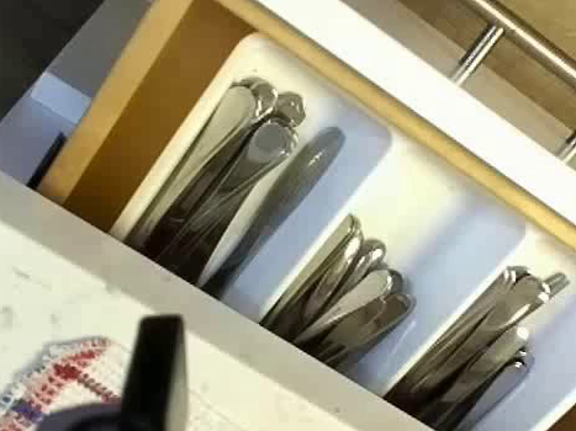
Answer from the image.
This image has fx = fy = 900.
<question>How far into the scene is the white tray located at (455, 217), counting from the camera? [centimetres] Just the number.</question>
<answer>53.7</answer>
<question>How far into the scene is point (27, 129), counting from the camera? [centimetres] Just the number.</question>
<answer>48.5</answer>
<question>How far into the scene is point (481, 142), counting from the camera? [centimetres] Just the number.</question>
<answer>41.6</answer>
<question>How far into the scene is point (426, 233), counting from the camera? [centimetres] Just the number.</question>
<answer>54.3</answer>
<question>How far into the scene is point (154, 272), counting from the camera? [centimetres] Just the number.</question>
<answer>39.9</answer>
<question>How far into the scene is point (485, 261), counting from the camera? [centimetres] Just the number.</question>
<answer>51.8</answer>
